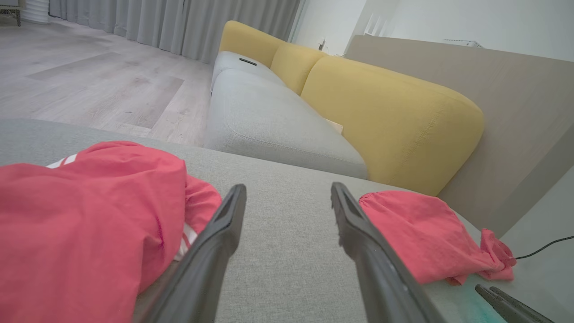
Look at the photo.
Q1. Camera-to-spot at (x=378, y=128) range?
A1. 0.873 m

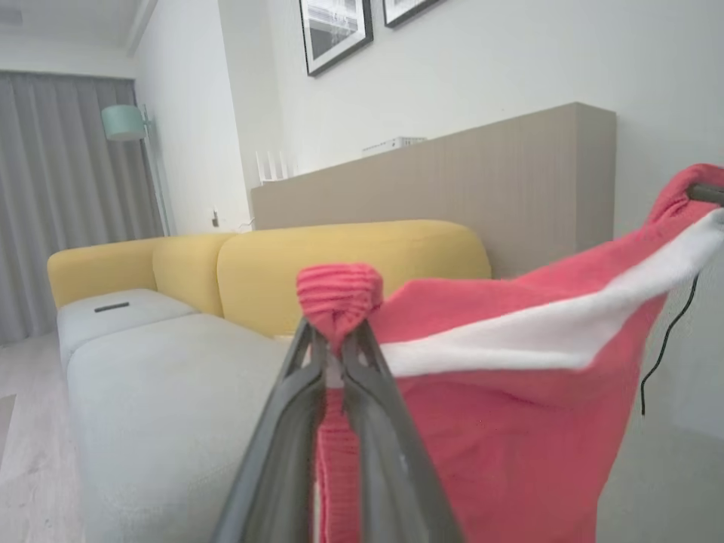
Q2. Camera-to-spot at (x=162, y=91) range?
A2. 2.618 m

